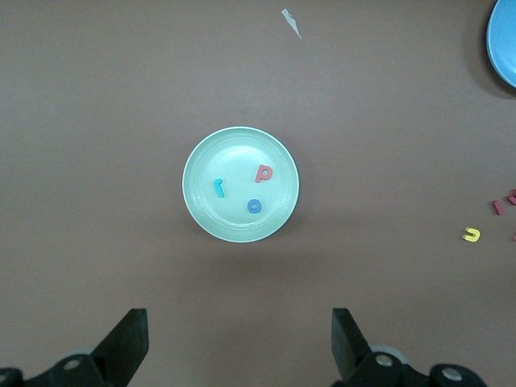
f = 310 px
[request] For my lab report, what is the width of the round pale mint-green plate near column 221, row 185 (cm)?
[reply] It's about 19.7 centimetres across.
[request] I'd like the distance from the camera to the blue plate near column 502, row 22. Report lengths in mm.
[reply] Approximately 503 millimetres.
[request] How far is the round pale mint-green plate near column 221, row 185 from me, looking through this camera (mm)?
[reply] Roughly 549 millimetres.
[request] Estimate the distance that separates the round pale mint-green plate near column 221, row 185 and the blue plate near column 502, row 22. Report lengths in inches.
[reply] Just about 20.9 inches.
